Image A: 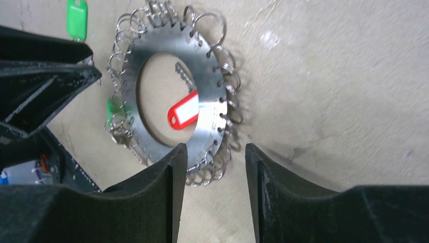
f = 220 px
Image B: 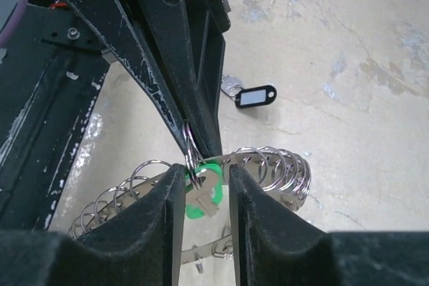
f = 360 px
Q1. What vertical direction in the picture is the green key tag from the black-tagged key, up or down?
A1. down

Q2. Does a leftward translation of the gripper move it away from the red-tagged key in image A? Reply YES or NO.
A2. NO

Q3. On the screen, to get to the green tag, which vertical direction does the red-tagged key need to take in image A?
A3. up

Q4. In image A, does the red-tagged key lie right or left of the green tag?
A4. right

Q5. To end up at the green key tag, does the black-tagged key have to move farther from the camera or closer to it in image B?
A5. closer

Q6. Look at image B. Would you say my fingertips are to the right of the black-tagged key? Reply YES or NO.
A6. NO

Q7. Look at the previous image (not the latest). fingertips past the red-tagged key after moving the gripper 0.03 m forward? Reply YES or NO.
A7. NO

